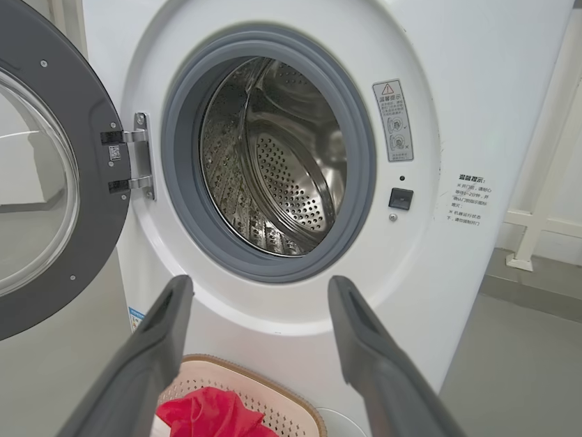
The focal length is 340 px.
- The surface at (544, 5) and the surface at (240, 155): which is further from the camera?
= surface at (240, 155)
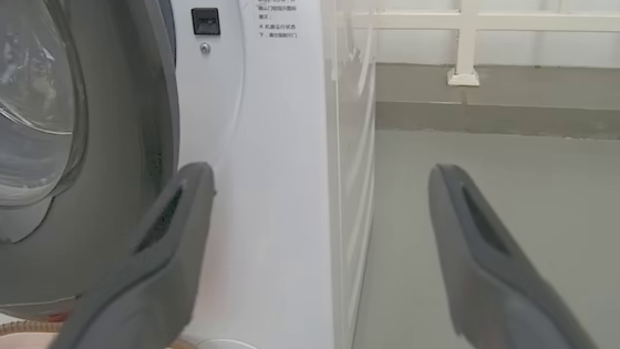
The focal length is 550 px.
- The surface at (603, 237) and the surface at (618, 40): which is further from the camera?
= surface at (618, 40)
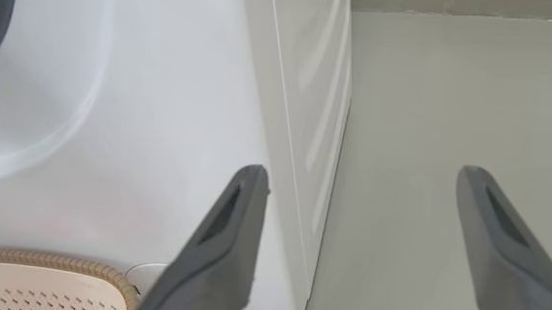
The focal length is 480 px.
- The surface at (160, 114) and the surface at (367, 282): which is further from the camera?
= surface at (367, 282)
